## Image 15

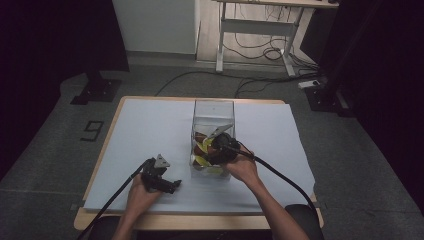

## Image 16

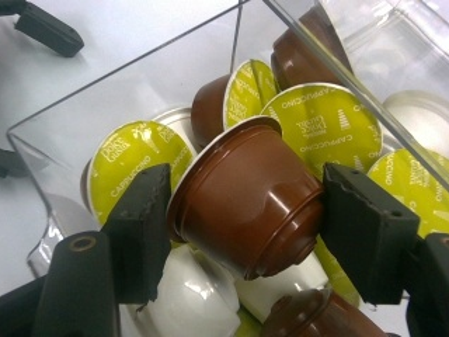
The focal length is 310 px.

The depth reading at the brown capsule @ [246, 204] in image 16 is 3 in.
